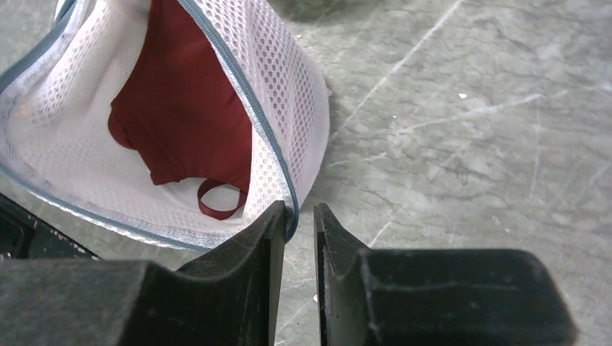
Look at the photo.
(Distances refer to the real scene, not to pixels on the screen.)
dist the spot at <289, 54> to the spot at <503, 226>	6.9 inches.
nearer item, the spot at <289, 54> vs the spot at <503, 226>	The spot at <289, 54>.
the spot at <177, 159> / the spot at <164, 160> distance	0.3 inches.
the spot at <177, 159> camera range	8.7 inches.
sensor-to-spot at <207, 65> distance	8.1 inches.
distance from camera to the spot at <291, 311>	9.7 inches.
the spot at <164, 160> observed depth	8.5 inches.
